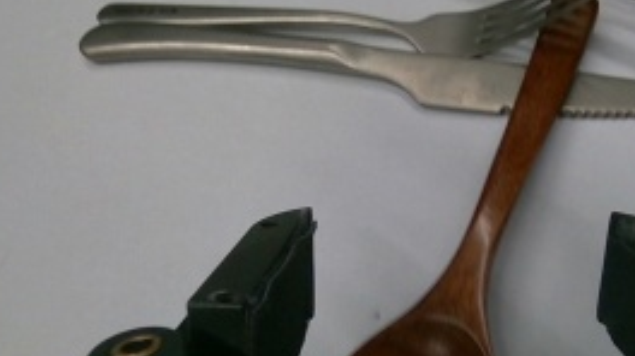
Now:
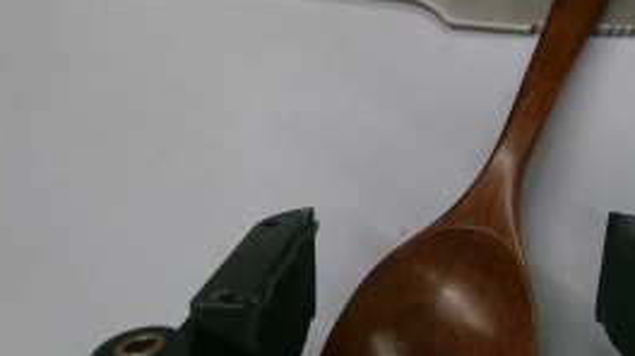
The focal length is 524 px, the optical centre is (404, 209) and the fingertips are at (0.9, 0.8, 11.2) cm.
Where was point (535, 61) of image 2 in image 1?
[504, 142]
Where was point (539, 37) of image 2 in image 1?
[509, 118]
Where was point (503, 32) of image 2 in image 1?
[474, 113]
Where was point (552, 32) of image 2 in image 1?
[520, 114]
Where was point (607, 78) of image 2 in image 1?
[573, 158]
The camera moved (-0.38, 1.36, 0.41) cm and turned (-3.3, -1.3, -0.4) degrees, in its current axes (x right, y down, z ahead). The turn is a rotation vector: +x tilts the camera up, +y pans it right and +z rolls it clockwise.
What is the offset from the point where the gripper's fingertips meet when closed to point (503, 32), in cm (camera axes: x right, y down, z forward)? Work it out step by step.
Match in image 1: (474, 113)
Lens distortion: small
Corrected for the turn = (474, 113) rotated by (3.3, 1.3, 0.4) degrees = (488, 82)
Disparity in y = 82 - 32 = 50 px
Pixels from centre = 82 - 209 = -127 px
Depth = (focal length * move down - pixels from centre * move ahead) / disparity = (524 * 1.36 - (-127) * 0.41) / 50 = (712.64 - (-52.07)) / 50 = 764.71 / 50 = 15.3 cm
Right of the camera = (x - centre x) * depth / focal length = (503 - 404) * 15.3 / 524 = 2.9 cm
Down from the camera = (y - centre y) * depth / focal length = (32 - 209) * 15.3 / 524 = -5.2 cm
From the fingertips = (right, down, depth) - fingertips = (2.9, -5.2, 15.3) - (0.9, 0.8, 11.2) = (2.0, -6.0, 4.1) cm
Between the fingers? no
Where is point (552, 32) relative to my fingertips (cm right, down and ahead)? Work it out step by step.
Match in image 1: (520, 114)
Lens distortion: small
Corrected for the turn = (520, 114) rotated by (3.3, 1.3, 0.4) degrees = (535, 83)
Disparity in y = 83 - 32 = 51 px
Pixels from centre = 83 - 209 = -126 px
Depth = (focal length * move down - pixels from centre * move ahead) / disparity = (524 * 1.36 - (-126) * 0.41) / 51 = (712.64 - (-51.66)) / 51 = 764.3 / 51 = 15.0 cm
Right of the camera = (x - centre x) * depth / focal length = (552 - 404) * 15.0 / 524 = 4.2 cm
Down from the camera = (y - centre y) * depth / focal length = (32 - 209) * 15.0 / 524 = -5.1 cm
From the fingertips = (right, down, depth) - fingertips = (4.2, -5.1, 15.0) - (0.9, 0.8, 11.2) = (3.3, -5.9, 3.8) cm
Between the fingers? no
